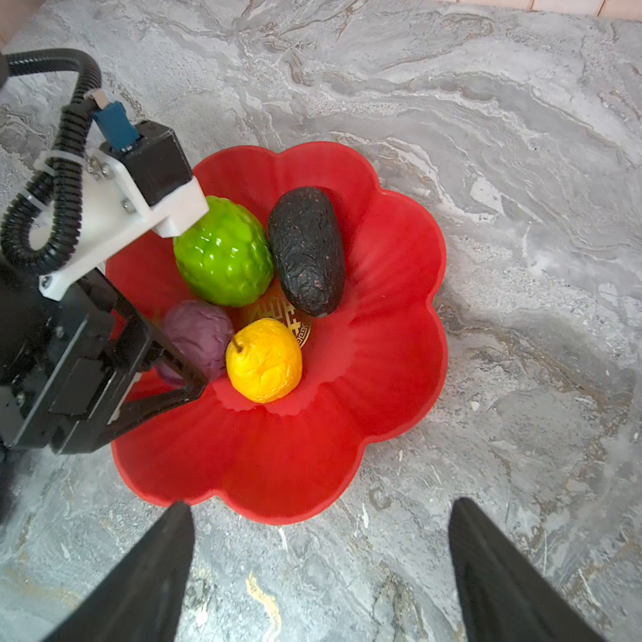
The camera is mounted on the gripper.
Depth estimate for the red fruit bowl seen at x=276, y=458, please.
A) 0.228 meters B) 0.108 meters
A
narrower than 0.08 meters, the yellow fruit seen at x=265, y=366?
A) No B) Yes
B
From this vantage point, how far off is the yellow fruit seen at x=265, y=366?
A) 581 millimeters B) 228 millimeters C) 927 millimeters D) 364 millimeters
B
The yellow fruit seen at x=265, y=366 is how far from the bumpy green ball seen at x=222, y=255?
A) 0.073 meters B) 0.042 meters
A
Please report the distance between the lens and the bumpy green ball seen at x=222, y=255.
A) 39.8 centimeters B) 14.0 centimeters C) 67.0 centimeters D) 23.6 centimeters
D
